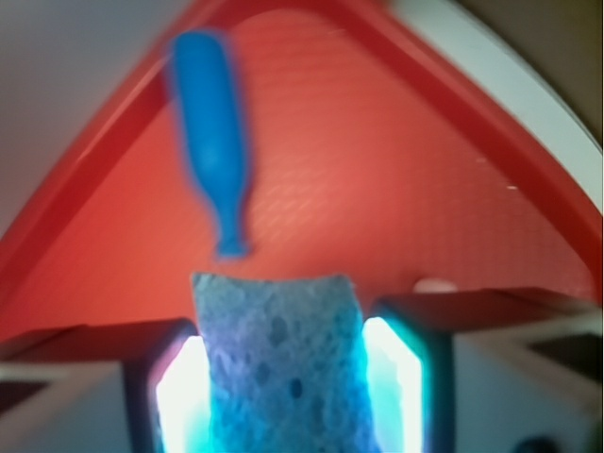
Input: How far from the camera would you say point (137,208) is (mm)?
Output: Looks like 172 mm.
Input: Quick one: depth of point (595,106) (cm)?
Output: I'd say 15.3 cm.
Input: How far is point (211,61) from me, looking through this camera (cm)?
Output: Somewhere near 14.2 cm.
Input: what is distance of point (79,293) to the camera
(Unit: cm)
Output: The camera is 17.5 cm from point (79,293).
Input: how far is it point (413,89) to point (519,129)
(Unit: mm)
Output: Approximately 56 mm.
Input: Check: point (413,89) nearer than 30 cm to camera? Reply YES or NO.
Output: YES
